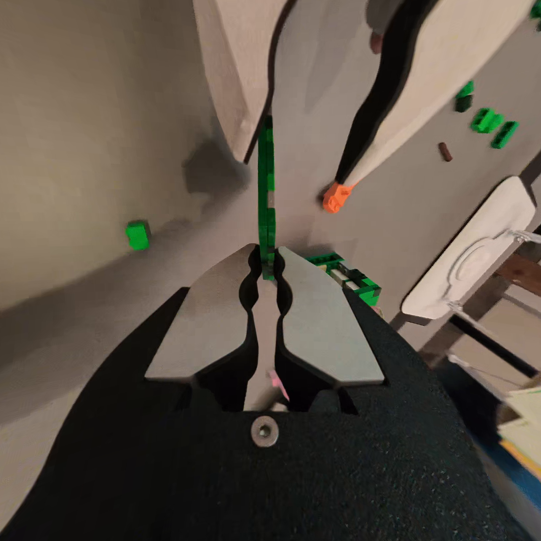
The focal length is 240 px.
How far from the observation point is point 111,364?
0.066 metres

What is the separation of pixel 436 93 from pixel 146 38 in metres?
0.134

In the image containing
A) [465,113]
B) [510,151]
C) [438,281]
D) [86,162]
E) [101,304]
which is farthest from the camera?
[438,281]

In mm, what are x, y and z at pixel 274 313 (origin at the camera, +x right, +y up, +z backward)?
(5, -47, -263)

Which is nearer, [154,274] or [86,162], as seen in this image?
[86,162]

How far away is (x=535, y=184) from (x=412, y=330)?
279 mm

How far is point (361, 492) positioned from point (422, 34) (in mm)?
97

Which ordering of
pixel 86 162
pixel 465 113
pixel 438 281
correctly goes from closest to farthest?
1. pixel 86 162
2. pixel 465 113
3. pixel 438 281

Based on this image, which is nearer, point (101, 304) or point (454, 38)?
point (454, 38)

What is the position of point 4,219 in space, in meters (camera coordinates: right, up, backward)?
(-0.145, 0.028, -0.128)

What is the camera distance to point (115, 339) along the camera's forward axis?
0.198m

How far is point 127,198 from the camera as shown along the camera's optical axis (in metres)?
0.147

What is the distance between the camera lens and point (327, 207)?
0.662ft

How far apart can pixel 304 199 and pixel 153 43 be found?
0.132 metres

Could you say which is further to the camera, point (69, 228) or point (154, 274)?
point (154, 274)

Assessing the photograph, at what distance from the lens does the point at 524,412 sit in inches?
10.32

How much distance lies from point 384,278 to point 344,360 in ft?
0.908

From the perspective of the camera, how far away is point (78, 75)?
0.112 metres

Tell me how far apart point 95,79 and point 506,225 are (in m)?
0.507

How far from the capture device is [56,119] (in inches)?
4.58

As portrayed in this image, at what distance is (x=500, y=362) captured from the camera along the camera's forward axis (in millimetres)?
2795

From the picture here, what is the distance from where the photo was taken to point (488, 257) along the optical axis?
1.286 feet

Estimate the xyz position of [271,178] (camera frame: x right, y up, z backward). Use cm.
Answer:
(0.1, 3.5, -9.1)
